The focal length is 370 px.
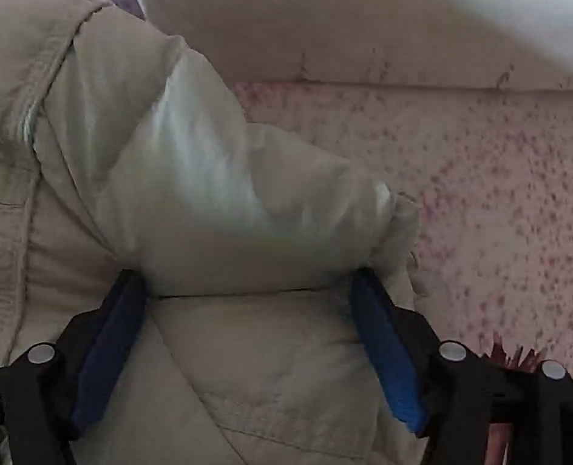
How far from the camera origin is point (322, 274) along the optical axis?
0.119 metres

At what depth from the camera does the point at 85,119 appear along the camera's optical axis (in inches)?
3.99

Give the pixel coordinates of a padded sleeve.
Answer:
[226, 177]

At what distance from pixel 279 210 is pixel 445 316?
4.62 inches

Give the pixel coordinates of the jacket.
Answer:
[11, 253]

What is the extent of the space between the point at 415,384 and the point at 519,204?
0.165 m

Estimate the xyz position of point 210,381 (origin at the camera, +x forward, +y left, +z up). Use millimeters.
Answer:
(101, 21, -44)

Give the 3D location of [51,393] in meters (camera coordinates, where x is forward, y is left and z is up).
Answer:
(0.063, 0.048, -0.037)

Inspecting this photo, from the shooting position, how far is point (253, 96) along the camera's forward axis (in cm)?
22.4

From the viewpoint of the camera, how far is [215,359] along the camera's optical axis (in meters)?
0.105

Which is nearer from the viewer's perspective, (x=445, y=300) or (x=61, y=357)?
(x=61, y=357)

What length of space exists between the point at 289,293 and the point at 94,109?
87mm

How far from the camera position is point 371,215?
0.350 ft

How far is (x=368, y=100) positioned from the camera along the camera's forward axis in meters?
0.212

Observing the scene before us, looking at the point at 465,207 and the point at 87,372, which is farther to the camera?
the point at 465,207

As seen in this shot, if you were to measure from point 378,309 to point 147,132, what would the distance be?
0.085 meters

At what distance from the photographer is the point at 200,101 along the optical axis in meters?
0.102

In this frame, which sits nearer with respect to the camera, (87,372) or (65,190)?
(87,372)

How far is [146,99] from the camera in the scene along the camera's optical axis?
0.344 ft
